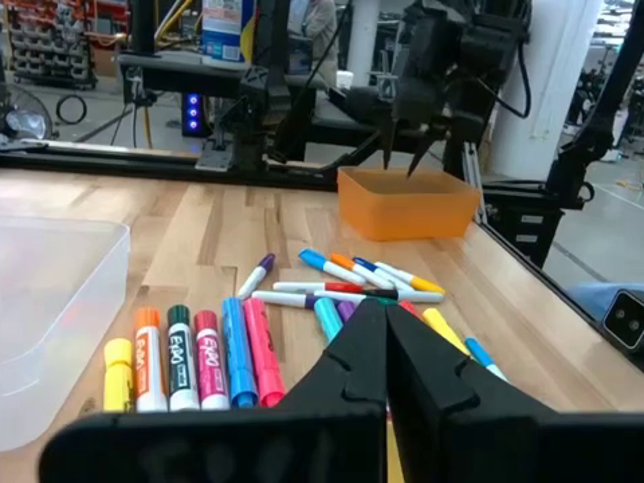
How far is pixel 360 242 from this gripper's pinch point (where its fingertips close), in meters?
0.48

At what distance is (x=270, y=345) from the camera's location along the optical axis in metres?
0.34

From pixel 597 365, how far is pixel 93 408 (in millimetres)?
416

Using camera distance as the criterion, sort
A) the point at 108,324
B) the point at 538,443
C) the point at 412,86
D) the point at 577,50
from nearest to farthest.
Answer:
the point at 538,443 < the point at 108,324 < the point at 412,86 < the point at 577,50

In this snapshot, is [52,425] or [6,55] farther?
[6,55]

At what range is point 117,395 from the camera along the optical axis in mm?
284

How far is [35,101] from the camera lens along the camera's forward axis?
370.6cm

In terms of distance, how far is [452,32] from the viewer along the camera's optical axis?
1.685 ft

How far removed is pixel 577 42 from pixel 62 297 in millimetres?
3845

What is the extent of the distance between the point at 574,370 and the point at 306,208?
432 millimetres

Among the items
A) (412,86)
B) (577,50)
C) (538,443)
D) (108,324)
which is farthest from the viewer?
(577,50)

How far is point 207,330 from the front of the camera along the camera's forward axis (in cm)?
34.3

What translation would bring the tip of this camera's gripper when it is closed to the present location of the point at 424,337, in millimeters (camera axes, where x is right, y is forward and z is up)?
(3, -27, 2)

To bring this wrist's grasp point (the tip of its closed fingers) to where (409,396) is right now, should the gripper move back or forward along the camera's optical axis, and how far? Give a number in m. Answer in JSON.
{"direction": "back", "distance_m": 0.033}

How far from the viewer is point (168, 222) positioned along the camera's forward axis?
582mm

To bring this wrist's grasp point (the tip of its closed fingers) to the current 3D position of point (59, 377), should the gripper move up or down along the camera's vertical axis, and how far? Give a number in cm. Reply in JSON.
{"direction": "down", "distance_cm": 6.5}

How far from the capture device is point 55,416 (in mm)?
281

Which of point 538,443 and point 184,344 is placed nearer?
point 538,443

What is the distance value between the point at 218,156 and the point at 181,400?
61.8cm

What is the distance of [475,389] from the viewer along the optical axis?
0.204 ft

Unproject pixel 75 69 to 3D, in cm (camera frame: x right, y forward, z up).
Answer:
(-217.3, 396.9, 152.8)

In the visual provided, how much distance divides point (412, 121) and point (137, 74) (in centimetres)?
82.2

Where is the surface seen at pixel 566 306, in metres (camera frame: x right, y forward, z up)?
(0.282, 0.479, -0.075)

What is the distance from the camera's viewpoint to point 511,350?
1.282 feet

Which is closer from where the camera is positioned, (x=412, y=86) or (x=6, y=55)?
(x=412, y=86)

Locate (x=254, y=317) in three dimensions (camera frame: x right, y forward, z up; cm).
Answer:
(-5.6, 36.6, -6.3)

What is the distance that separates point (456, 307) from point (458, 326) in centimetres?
3.6
